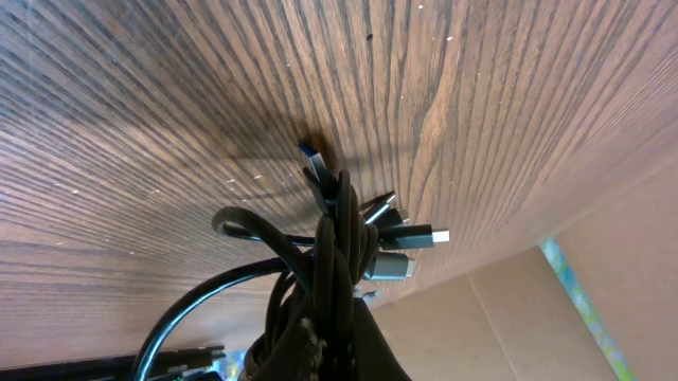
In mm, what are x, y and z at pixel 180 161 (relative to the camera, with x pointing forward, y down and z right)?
(118, -10, -55)

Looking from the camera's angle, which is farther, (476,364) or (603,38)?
(476,364)

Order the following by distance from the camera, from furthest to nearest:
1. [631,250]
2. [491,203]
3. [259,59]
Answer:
1. [631,250]
2. [491,203]
3. [259,59]

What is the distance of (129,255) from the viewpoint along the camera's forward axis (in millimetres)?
169

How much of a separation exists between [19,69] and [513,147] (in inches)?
8.75

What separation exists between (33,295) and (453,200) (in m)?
0.27

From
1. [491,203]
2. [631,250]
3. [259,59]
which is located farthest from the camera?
[631,250]

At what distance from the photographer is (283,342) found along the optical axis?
6.7 centimetres

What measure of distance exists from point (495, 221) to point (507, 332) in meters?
0.62

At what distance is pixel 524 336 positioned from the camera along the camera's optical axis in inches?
34.20

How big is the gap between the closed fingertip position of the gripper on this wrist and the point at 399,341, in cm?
90.4

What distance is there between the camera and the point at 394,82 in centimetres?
11.7

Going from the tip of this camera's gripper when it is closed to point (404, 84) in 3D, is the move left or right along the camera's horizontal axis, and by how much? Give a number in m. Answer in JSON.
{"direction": "right", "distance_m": 0.023}

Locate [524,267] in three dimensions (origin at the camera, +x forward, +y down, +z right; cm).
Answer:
(92.7, 20.6, 50.0)

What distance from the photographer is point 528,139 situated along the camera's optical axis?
20.6 centimetres

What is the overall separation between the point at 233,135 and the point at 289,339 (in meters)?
0.07

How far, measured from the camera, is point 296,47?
9.2 cm

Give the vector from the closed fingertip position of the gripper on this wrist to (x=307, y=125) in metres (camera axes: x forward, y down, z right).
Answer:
(0.028, -0.057, -0.011)

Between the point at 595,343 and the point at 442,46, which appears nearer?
the point at 442,46

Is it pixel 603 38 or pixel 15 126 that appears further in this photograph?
pixel 603 38

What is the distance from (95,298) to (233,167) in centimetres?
15.1

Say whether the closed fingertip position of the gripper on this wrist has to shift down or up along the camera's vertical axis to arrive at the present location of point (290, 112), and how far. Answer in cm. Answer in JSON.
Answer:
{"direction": "up", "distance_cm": 6.0}

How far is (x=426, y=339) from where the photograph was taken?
897 mm

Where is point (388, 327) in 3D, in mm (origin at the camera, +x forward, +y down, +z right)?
(924, 367, 129)

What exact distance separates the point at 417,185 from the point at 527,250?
0.88 meters

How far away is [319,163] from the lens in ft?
0.45

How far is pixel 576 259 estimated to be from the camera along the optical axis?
31.79 inches
